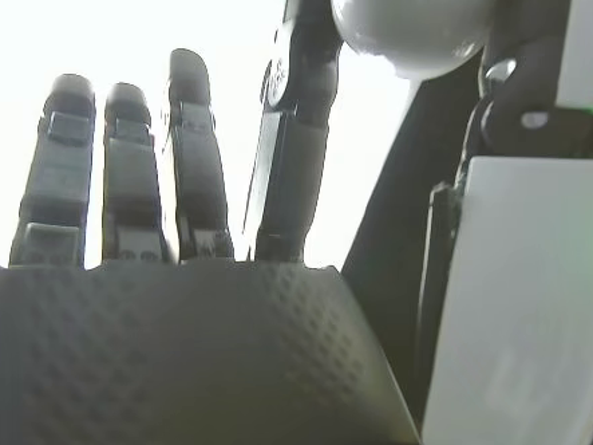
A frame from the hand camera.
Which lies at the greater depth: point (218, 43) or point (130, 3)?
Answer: Of point (218, 43) and point (130, 3), the more distant from the viewpoint is point (218, 43).
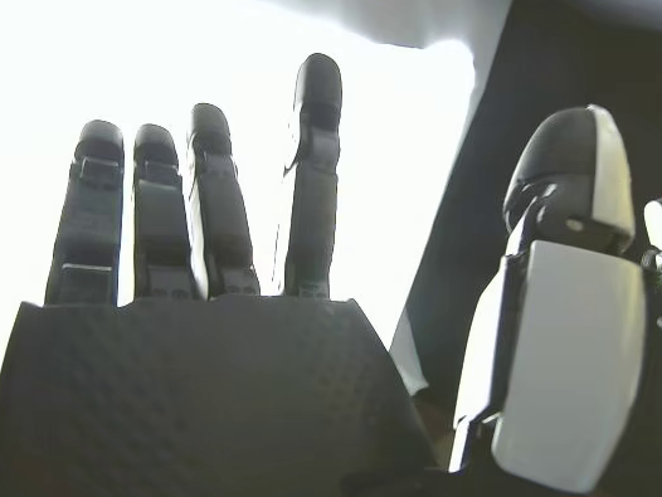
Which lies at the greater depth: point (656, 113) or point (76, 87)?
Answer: Of point (656, 113) and point (76, 87), the more distant from the viewpoint is point (656, 113).
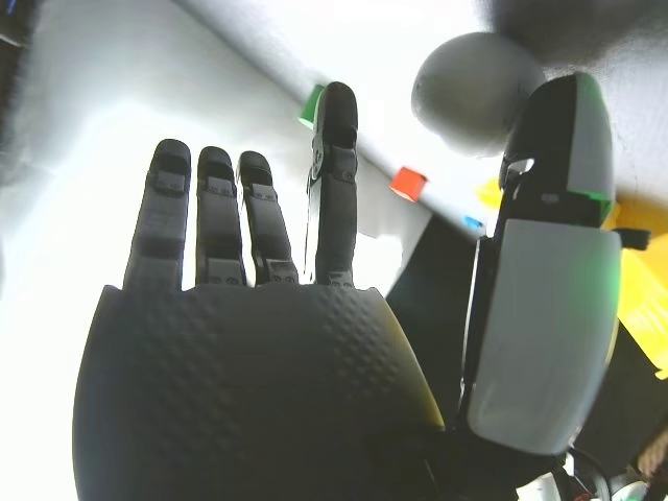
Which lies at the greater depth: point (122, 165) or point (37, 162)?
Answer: Of point (122, 165) and point (37, 162), the more distant from the viewpoint is point (122, 165).
